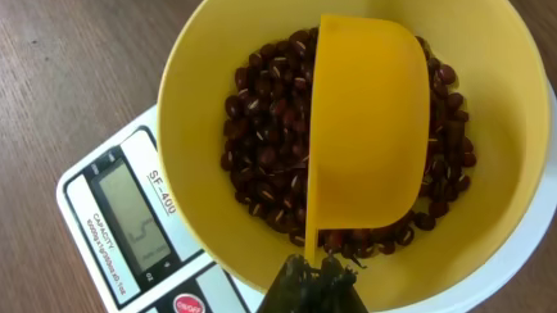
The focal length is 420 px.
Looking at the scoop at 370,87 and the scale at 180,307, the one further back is the scale.
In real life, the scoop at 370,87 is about 0.057 m long.
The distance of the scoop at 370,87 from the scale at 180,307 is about 0.140 m.
